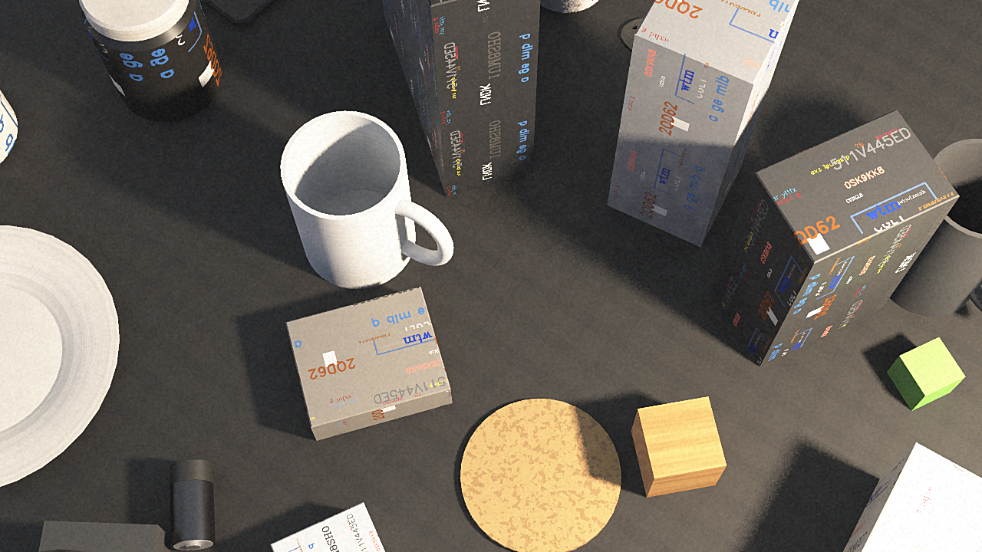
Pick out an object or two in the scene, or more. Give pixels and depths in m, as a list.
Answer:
- block [925, 373]: 0.793 m

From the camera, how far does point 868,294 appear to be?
0.79 m

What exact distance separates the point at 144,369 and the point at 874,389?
47.1cm

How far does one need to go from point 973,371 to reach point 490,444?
31.6 centimetres

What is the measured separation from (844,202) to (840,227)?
1.6 centimetres

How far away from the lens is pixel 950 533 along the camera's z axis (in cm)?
70.4

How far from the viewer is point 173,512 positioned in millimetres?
768

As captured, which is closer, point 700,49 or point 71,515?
point 700,49

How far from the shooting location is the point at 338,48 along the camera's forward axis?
931 millimetres

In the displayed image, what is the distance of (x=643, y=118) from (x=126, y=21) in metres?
0.33

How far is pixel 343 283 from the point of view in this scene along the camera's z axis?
846 millimetres

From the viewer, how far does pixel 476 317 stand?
0.84 metres

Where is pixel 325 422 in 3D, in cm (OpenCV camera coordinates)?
(-10.1, 9.0, 78.4)

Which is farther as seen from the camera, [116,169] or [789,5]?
[116,169]

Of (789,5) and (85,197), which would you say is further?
(85,197)

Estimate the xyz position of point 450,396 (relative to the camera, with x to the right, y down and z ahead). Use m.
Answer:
(-0.025, 0.076, 0.805)

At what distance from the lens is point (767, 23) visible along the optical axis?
69.6cm

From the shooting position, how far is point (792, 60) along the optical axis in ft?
3.03
